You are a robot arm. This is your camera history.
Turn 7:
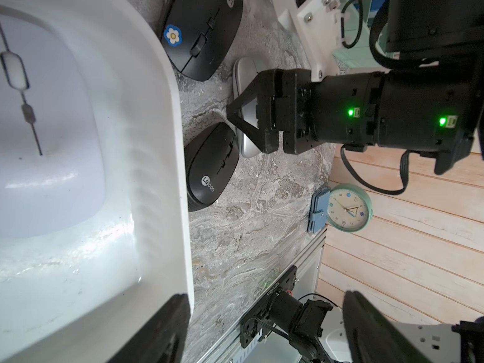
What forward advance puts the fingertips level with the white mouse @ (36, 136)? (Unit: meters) 0.045
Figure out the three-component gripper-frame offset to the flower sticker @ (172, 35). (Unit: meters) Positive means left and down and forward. [0.068, -0.108, 0.119]
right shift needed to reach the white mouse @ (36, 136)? no
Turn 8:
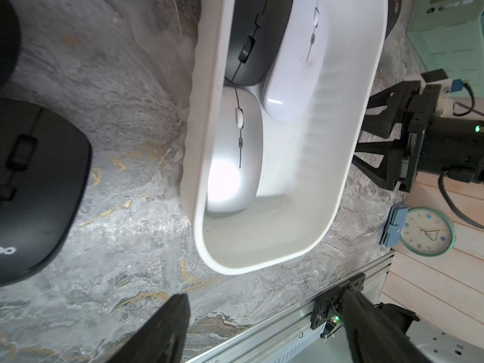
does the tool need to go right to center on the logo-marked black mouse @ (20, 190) no
